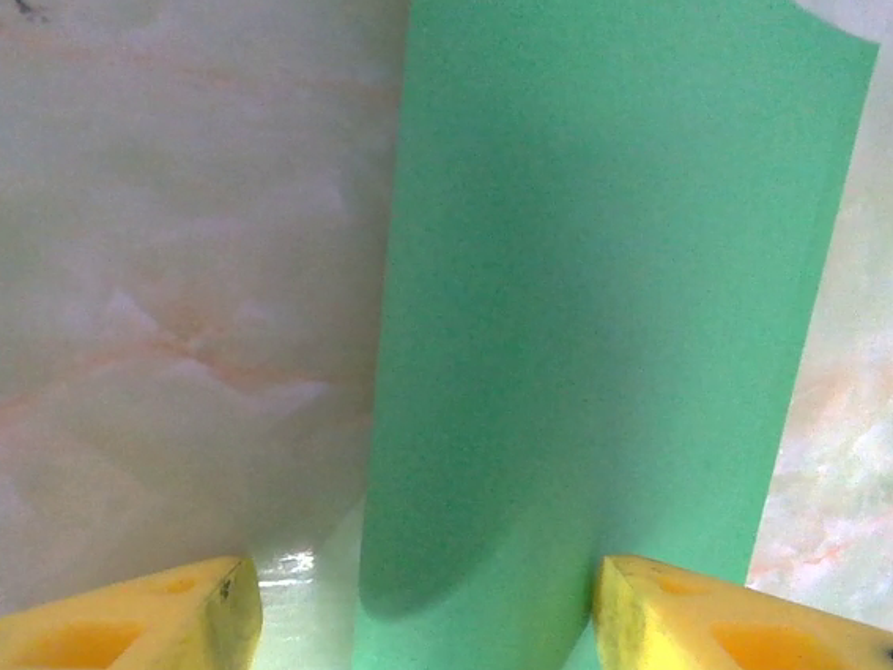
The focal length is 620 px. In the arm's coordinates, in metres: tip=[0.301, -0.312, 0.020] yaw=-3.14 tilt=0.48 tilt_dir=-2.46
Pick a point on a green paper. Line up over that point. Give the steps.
Green paper: pixel (626, 147)
Going straight down, the gripper lands at: (415, 535)
Error right in the picture ~ 0.033 m
Error up in the picture ~ 0.061 m
Picture right, in the arm's axes = (cos(yaw), sin(yaw)) = (cos(-3.14), sin(-3.14)) = (-1.000, -0.002)
Picture up, in the arm's axes = (-sin(yaw), cos(yaw)) = (0.002, -1.000)
Move = error right * picture right + error up * picture up = 0.033 * (-1.000, -0.002) + 0.061 * (0.002, -1.000) = (-0.033, -0.061) m
Goal = tip + move = (0.301, -0.312) + (-0.033, -0.061) = (0.268, -0.373) m
Length of the move = sqrt((-0.033)**2 + (-0.061)**2) = 0.069 m
Already lined up (within 0.02 m)? 0.069 >= 0.02, so no
